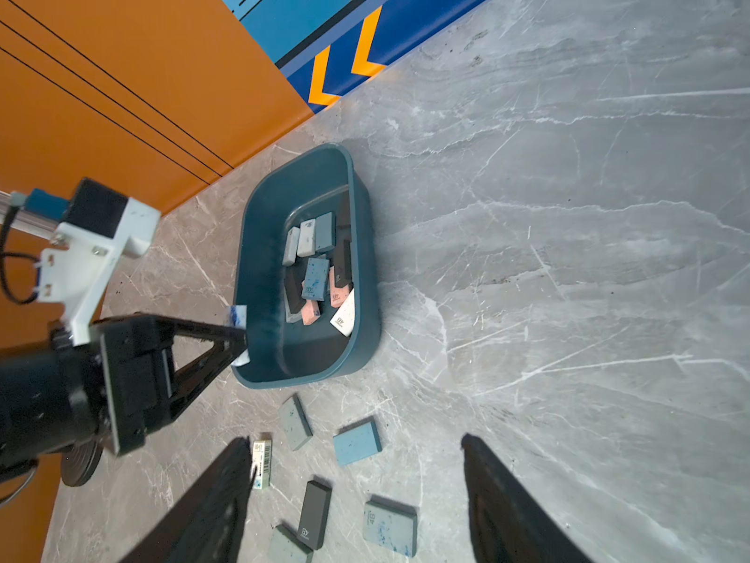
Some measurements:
- How far must the jaws travel forward to reach the level of the black eraser at [314, 513] in centimeters? Just the number.
= 10.7
- How far must the jaws travel forward to reach the level of the dark teal storage box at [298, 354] in centimeters? Just the number.
= 22.5
- How far must the jaws travel forward to reach the level of the pink eraser at [339, 292] in centimeters? Just the number.
= 24.3
- How far must the jaws travel forward to reach the level of the white sleeved eraser at [292, 241] in centimeters? Just the number.
= 32.0
- How far must the jaws travel forward to reach the level of the blue eraser at [358, 444] in centimeters? Just the number.
= 13.3
- left/right distance from the fingertips to the black eraser at [314, 513]
Give it in centimeters.
= left: 4.0
- how far sideways is the dark teal storage box from the tool tip
Give it in centimeters.
= left: 6.9
